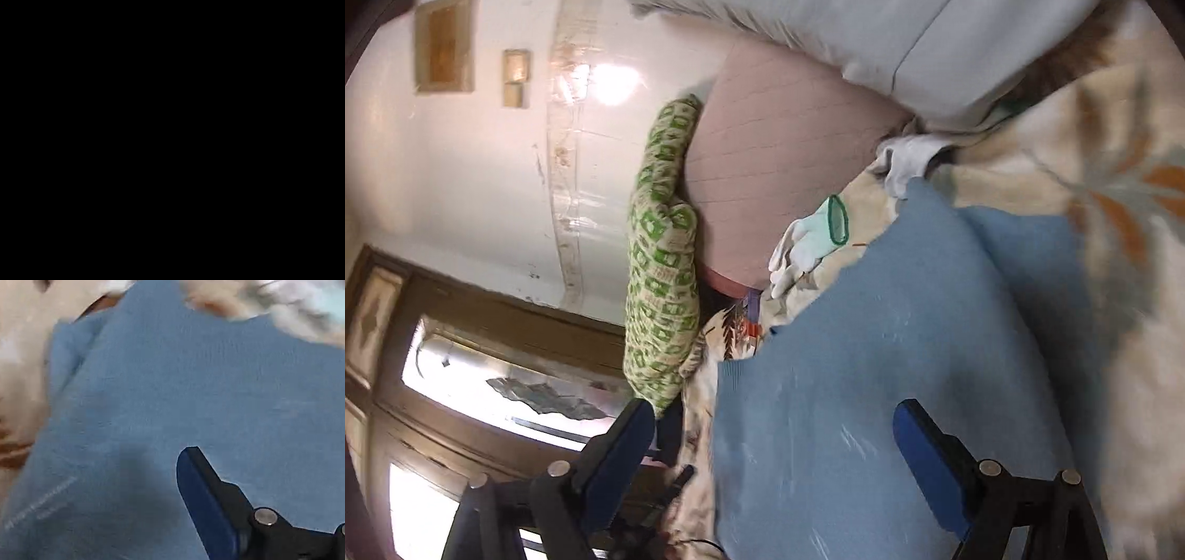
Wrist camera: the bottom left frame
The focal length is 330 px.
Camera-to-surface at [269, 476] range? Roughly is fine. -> 8 inches
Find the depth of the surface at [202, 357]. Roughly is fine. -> 10 inches
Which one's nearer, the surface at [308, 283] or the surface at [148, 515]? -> the surface at [148, 515]
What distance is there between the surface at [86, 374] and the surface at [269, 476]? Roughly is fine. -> 5 inches
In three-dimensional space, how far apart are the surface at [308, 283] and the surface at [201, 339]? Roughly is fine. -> 7 inches
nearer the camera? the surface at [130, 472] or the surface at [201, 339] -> the surface at [130, 472]
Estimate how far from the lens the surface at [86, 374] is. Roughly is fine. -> 8 inches
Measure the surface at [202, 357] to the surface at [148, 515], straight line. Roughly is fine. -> 5 inches
